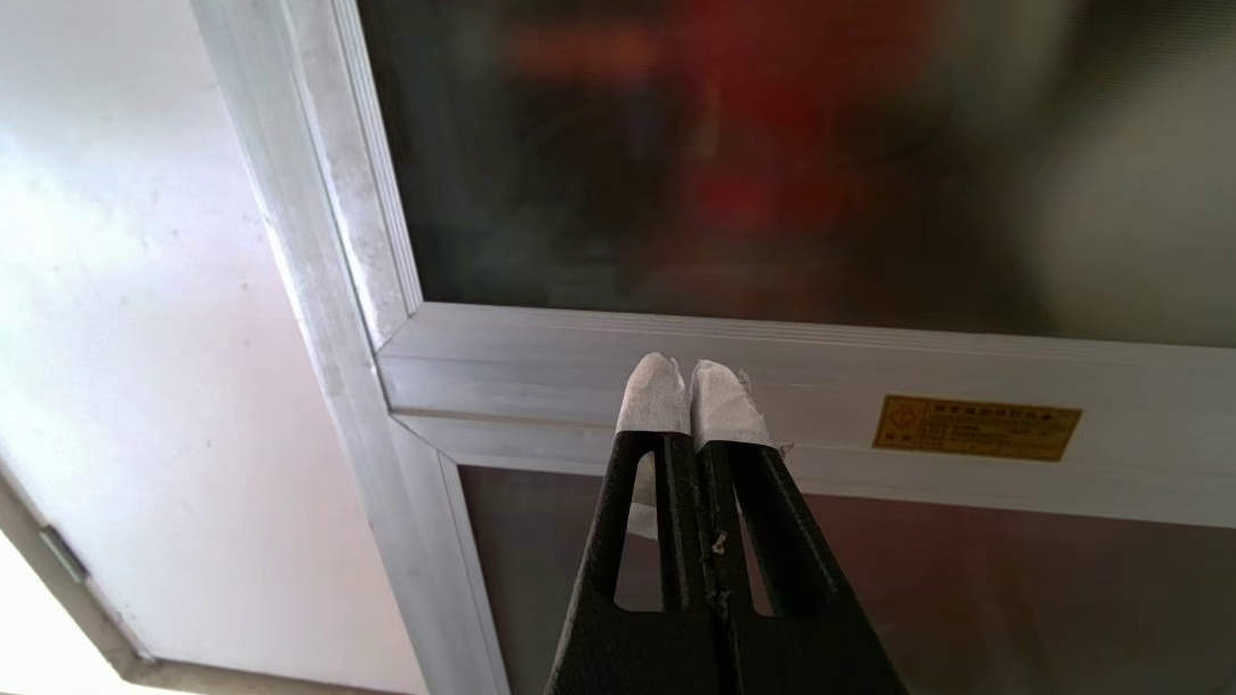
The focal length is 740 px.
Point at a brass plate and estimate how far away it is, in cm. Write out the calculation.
Pixel: (977, 428)
Endpoints: (879, 421), (1071, 435)
Size in the image = √((1071 - 879)² + (435 - 421)²) = 193 px
Actual size ≈ 8.5 cm
Depth = focal length · actual size / size in the image = 740 · 8.5 / 193 = 32.6 cm
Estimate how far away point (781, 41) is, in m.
0.27
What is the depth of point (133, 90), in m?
0.55
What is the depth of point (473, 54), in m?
0.29
